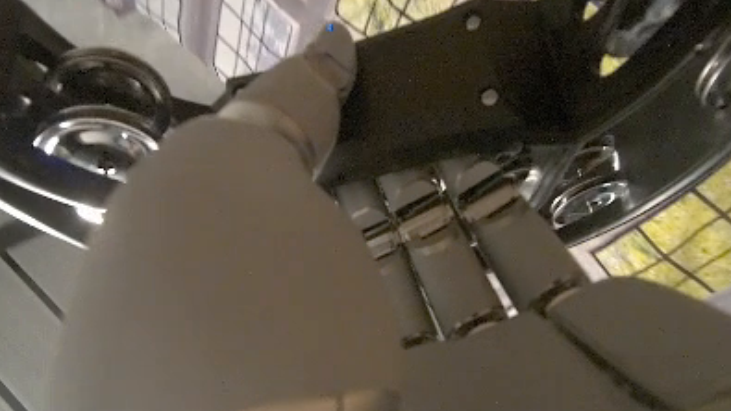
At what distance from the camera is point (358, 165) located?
12.0cm

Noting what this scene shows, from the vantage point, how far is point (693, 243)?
511 millimetres

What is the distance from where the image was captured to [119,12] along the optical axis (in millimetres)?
1153

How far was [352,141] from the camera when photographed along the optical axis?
0.12 meters

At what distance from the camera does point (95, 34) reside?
115.7 centimetres

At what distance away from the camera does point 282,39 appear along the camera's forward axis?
2.429ft

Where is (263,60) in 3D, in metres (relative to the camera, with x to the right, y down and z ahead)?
(-0.189, -0.243, 0.784)

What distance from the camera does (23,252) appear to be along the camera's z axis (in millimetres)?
1181

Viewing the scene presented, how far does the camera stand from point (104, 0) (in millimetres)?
1079

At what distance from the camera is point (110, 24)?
1182 mm
